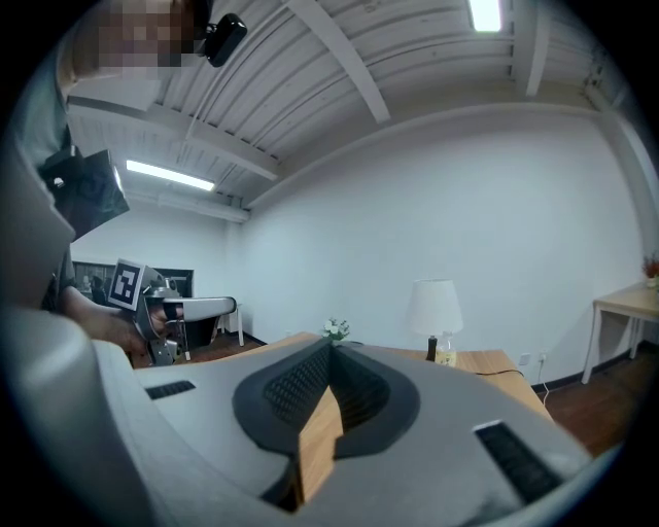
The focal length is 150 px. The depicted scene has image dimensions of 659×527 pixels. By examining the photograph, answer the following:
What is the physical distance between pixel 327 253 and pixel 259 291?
1364 mm

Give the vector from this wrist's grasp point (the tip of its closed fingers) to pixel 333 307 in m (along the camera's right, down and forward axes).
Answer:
(0.044, 0.415, 1.366)

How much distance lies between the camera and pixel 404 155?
1069mm

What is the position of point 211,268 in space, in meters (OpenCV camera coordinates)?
(-2.240, 0.173, 2.559)

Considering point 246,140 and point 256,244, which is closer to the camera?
point 246,140

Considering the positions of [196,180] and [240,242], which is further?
[240,242]

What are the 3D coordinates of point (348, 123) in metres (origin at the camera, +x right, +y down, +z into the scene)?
(0.202, -1.425, 1.319)

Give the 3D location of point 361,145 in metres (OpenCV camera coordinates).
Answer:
(0.321, -1.114, 1.317)

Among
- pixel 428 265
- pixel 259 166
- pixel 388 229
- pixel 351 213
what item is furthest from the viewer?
pixel 259 166

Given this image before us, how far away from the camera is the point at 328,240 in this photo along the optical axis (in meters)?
1.53

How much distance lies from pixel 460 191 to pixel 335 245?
1123 millimetres

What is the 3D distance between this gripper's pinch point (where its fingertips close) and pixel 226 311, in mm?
170

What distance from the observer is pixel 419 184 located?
1.02 metres

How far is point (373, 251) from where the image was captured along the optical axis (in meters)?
1.26

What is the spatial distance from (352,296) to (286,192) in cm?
156.7

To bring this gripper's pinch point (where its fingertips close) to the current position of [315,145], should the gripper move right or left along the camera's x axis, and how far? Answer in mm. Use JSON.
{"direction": "left", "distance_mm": 151}

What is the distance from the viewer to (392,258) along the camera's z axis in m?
1.16

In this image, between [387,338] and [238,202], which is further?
[238,202]

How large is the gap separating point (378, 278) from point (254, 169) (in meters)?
1.96

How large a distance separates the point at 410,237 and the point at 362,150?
0.95 m

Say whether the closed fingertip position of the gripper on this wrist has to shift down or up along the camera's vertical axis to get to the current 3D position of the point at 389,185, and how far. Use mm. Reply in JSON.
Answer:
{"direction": "up", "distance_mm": 654}

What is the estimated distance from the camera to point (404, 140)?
105.4 cm

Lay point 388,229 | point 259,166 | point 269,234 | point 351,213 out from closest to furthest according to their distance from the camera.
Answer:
point 388,229 < point 351,213 < point 259,166 < point 269,234

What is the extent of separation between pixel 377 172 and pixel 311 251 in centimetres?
100.5

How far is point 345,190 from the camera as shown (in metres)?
1.43

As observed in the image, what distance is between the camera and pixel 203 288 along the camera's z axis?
240.2 cm

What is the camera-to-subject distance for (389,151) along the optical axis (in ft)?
3.75
